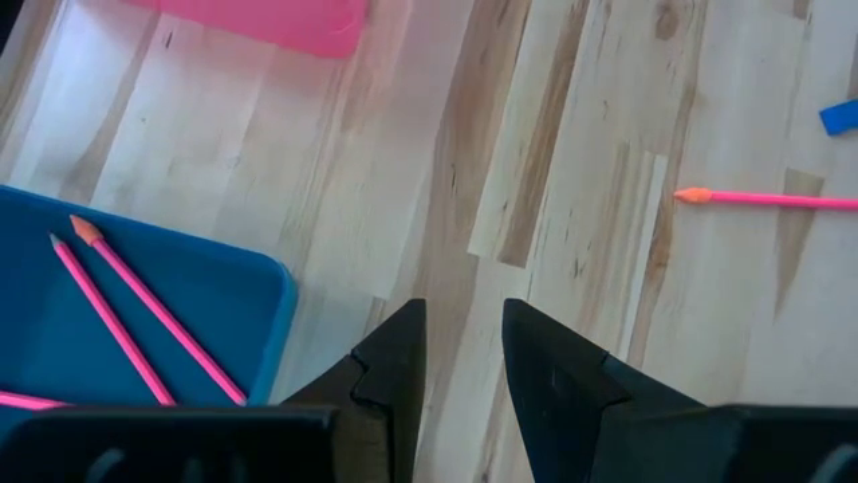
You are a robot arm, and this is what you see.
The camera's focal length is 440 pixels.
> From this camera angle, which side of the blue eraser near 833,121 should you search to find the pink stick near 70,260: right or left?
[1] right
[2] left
2
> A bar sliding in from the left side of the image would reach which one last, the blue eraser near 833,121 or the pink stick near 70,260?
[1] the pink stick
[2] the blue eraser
2
